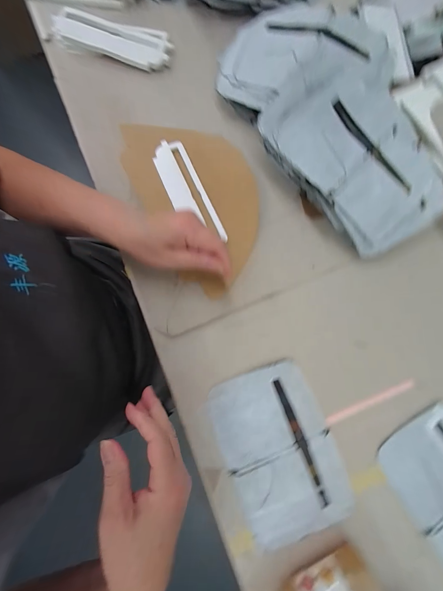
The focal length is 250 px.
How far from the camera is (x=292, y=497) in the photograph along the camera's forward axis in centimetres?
29.1

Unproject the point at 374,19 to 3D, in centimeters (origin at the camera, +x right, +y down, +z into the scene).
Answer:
(23.1, -41.6, 38.1)

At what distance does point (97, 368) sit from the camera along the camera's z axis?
0.278m

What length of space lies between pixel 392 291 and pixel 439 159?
7.32 inches

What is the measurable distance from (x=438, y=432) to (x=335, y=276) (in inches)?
9.14

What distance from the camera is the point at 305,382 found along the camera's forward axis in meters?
0.319

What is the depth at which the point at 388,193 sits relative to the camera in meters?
0.333

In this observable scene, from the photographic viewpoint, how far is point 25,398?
0.202 m

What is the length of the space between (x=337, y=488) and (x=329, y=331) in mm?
189

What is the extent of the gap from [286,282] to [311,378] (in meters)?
0.132

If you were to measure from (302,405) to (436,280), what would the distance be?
245 mm

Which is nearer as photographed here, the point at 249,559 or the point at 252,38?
the point at 249,559

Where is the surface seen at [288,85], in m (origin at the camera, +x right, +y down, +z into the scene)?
(0.090, -0.281, 0.335)

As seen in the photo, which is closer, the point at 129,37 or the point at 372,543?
the point at 372,543

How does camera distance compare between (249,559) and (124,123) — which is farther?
(124,123)

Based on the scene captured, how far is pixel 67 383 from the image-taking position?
0.776 ft

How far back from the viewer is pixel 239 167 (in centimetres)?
36.7

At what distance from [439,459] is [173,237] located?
41.6cm

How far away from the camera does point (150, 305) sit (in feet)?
1.064

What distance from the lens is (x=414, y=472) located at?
0.295 metres

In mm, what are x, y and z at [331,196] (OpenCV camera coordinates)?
(140, -126, 317)
